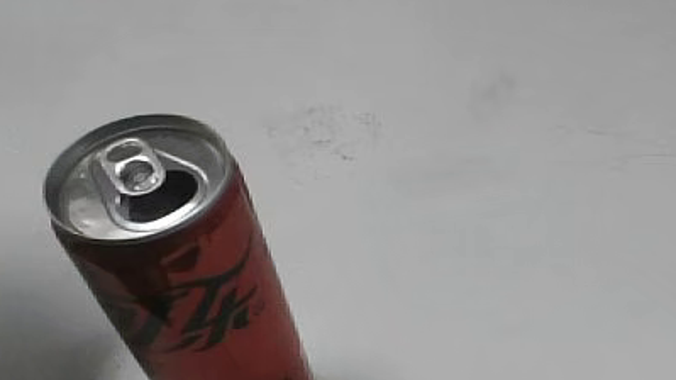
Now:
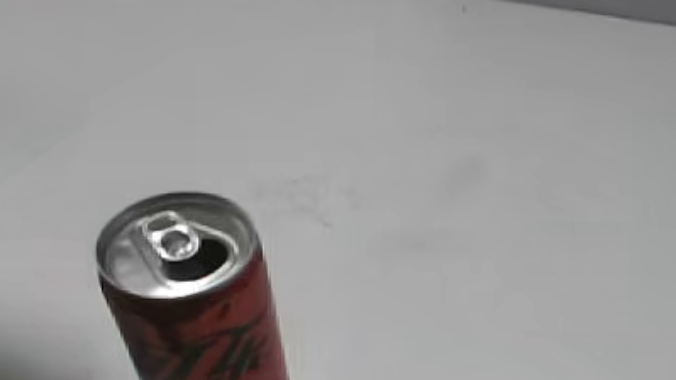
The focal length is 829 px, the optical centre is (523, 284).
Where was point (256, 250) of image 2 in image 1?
[232, 180]
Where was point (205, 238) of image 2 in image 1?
[172, 168]
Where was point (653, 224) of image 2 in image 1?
out of view
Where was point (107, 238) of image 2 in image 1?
[60, 175]
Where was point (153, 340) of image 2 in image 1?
[117, 291]
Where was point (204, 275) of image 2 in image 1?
[168, 213]
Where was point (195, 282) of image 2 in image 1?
[158, 221]
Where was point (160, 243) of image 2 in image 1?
[119, 176]
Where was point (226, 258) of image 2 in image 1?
[195, 192]
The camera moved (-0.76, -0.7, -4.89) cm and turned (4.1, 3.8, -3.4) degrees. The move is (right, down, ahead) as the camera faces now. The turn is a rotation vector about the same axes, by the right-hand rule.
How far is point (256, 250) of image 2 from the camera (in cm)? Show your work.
In image 1: (232, 180)
Lens distortion: small
Corrected for the turn = (232, 180) rotated by (-4.1, -3.8, 3.4) degrees = (176, 219)
Parallax in x = 176 - 256 = -80 px
Pixels from centre = 176 - 523 = -347 px
Depth = (focal length × move right - pixels from centre × move ahead) / parallax = (829 × (-0.76) - (-347) × (-4.89)) / (-80) = (-630.04 - 1696.83) / (-80) = -2326.87 / (-80) = 29.1 cm
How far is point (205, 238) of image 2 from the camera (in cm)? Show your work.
In image 1: (172, 168)
Lens distortion: small
Corrected for the turn = (172, 168) rotated by (-4.1, -3.8, 3.4) degrees = (115, 203)
Parallax in x = 115 - 205 = -90 px
Pixels from centre = 115 - 523 = -408 px
Depth = (focal length × move right - pixels from centre × move ahead) / parallax = (829 × (-0.76) - (-408) × (-4.89)) / (-90) = (-630.04 - 1995.12) / (-90) = -2625.16 / (-90) = 29.2 cm
